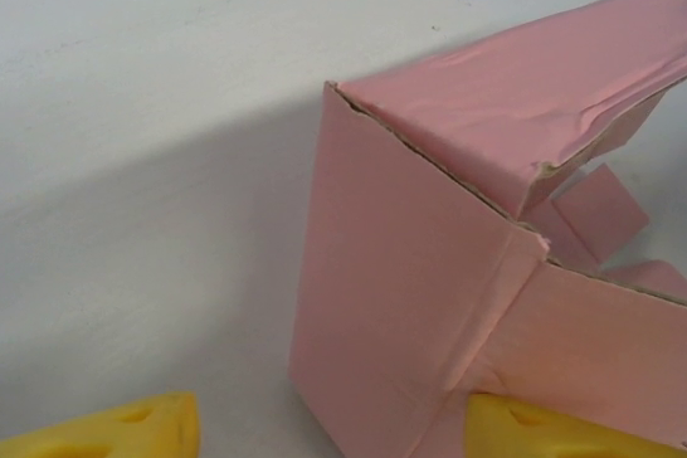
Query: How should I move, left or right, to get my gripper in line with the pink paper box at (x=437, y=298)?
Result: right
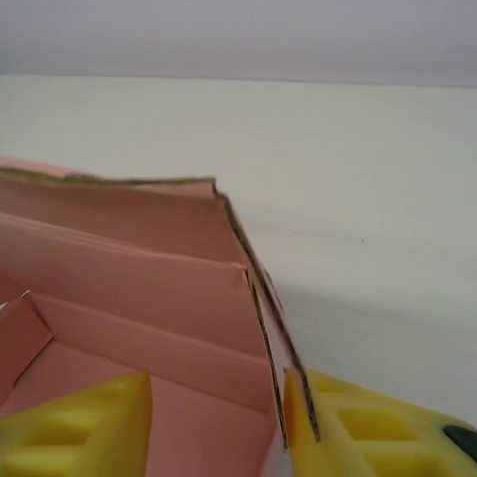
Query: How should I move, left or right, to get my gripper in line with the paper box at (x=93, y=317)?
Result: left
